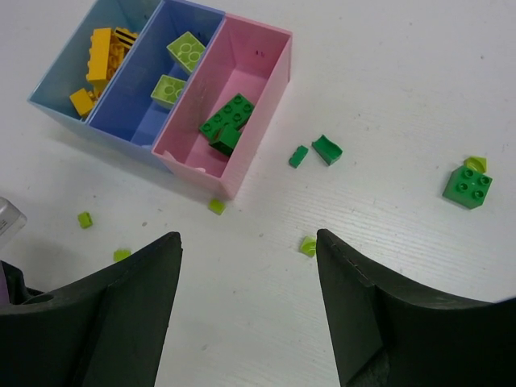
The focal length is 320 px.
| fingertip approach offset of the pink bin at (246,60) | 0.28 m |
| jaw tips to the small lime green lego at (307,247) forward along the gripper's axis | 0.09 m |
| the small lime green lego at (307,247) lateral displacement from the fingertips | right: 0.05 m |
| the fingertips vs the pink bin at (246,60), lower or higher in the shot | lower |
